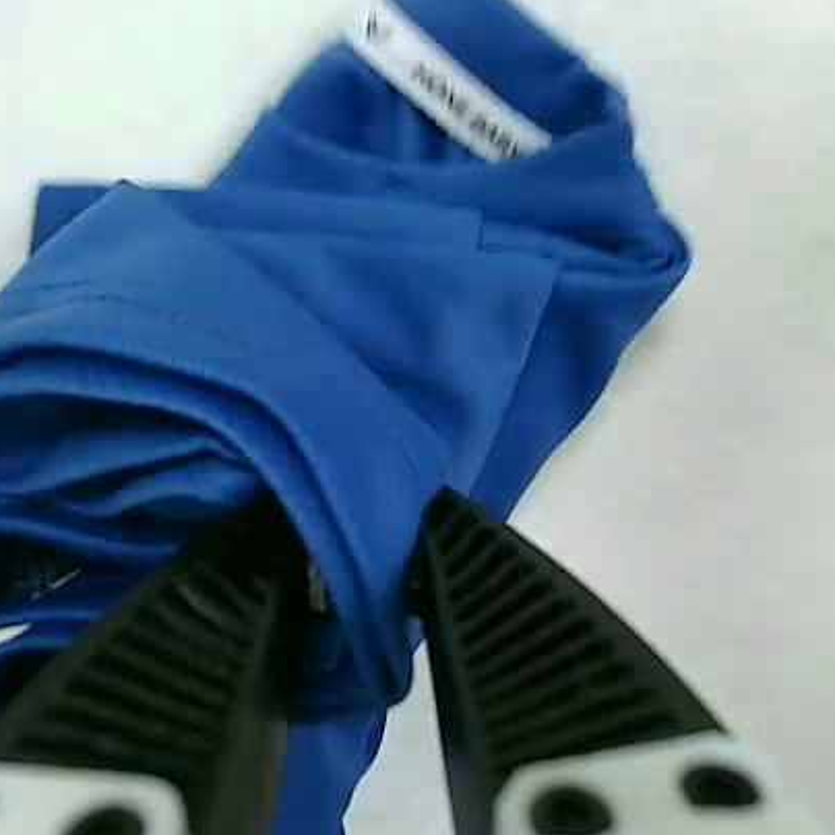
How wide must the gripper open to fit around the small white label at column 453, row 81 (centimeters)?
1.2cm
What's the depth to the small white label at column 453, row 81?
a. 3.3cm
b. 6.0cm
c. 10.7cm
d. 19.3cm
d
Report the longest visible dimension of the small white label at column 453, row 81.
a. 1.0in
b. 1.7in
b
